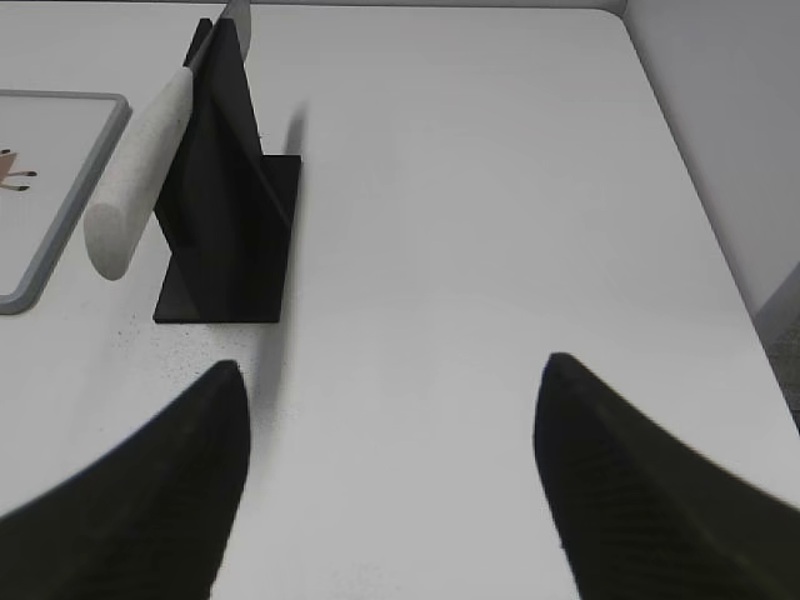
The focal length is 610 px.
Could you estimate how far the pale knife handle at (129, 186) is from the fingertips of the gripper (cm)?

18.3 cm, roughly.

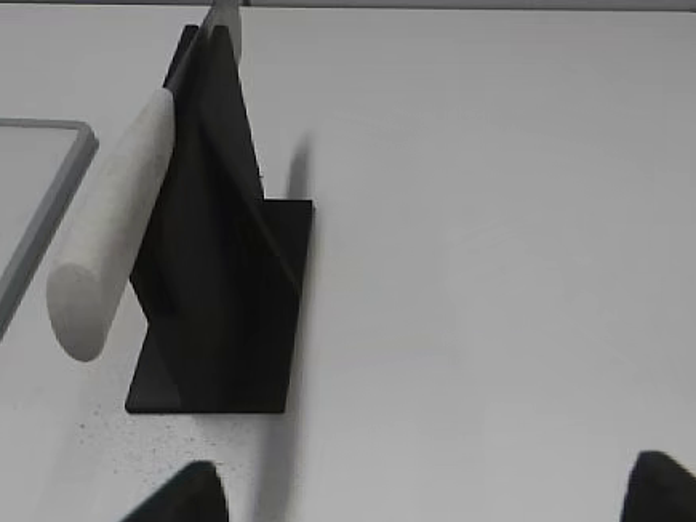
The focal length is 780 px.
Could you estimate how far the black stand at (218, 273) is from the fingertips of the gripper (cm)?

28.2 cm, roughly.

